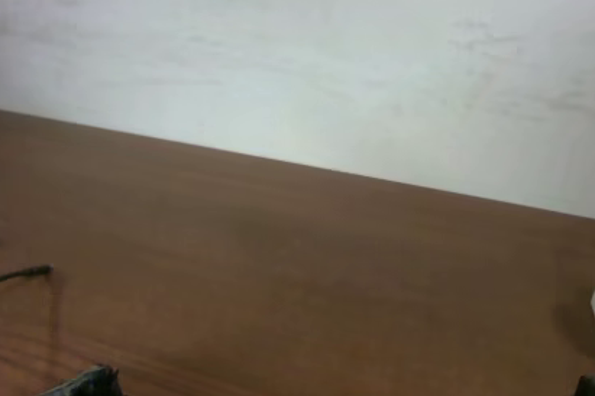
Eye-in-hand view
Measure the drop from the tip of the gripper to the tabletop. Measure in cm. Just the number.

17

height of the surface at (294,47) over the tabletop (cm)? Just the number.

15

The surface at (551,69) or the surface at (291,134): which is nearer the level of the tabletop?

surface at (291,134)

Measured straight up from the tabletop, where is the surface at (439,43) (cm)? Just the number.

18

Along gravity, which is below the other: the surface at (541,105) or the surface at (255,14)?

surface at (541,105)

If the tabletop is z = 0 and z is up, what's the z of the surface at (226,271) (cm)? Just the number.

0

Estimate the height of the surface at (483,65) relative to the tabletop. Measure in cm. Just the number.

16

